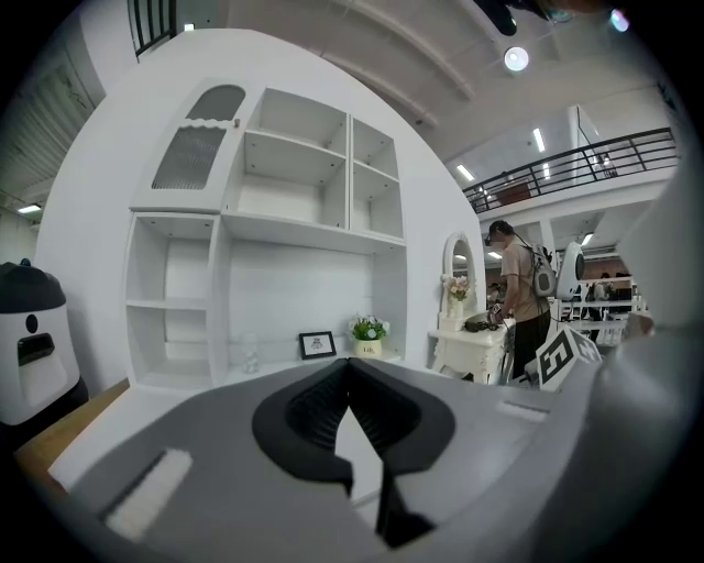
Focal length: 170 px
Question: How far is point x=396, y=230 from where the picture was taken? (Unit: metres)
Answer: Roughly 0.730 metres.

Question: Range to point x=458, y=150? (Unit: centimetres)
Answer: Depth: 373.9 centimetres.

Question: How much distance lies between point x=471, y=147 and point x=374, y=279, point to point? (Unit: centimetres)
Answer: They're about 593.9 centimetres apart.

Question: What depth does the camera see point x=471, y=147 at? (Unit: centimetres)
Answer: 351.4 centimetres from the camera.

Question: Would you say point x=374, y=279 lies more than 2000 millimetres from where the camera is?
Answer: No

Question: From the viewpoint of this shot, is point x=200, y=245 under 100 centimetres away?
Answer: Yes

